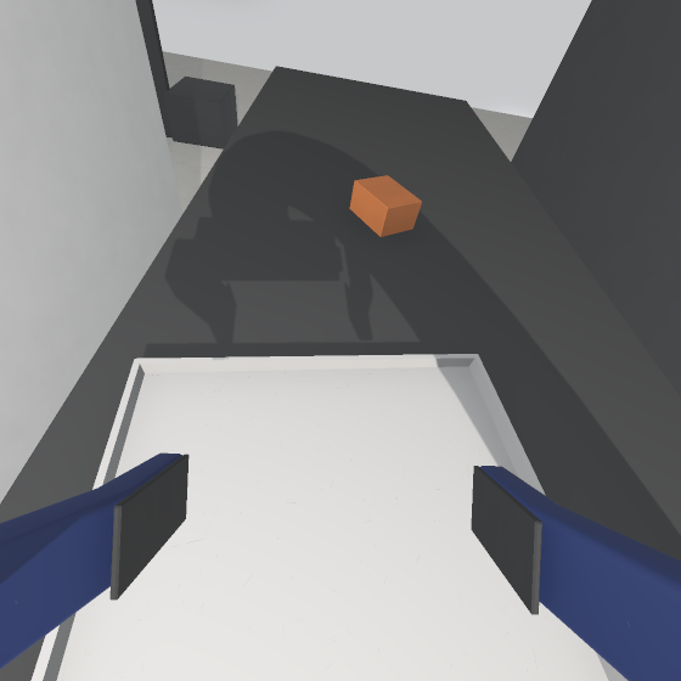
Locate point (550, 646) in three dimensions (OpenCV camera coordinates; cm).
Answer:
(10.9, 15.9, 17.7)

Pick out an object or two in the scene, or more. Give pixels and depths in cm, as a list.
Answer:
- tray (318, 530): 19.6 cm
- block (384, 204): 38.7 cm

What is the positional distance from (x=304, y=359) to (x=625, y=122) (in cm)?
79.8

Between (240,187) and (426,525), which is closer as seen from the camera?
(426,525)

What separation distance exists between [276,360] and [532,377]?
8.76 inches

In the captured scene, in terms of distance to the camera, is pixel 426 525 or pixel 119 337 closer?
pixel 426 525

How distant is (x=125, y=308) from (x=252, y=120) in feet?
1.548

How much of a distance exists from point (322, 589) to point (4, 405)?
0.654 metres

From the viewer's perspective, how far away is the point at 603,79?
27.54 inches

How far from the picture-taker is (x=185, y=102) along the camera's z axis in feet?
6.731

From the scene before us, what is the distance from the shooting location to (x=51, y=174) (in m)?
0.595

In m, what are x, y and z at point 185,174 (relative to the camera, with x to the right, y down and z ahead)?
(-0.898, -0.961, 1.967)

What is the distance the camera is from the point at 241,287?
32.1cm

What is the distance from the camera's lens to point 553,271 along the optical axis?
0.417m

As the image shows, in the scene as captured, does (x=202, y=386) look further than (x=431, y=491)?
Yes

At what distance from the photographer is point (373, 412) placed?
0.825 ft

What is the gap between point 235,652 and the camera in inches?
6.26

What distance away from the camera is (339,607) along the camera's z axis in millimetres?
175
